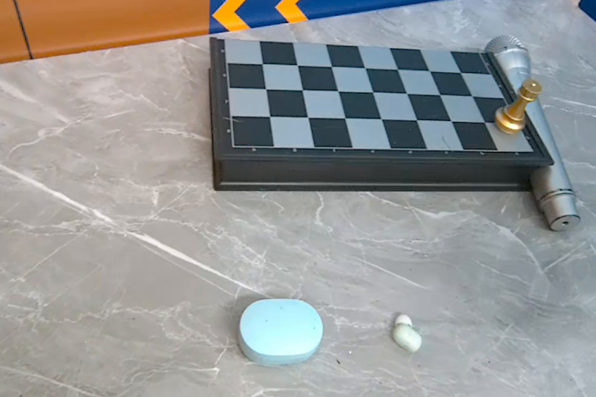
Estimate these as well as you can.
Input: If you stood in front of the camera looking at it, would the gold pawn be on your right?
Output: No.
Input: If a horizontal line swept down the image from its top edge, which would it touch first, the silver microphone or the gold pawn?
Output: The gold pawn.
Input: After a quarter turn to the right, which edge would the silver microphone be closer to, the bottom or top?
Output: Bottom.
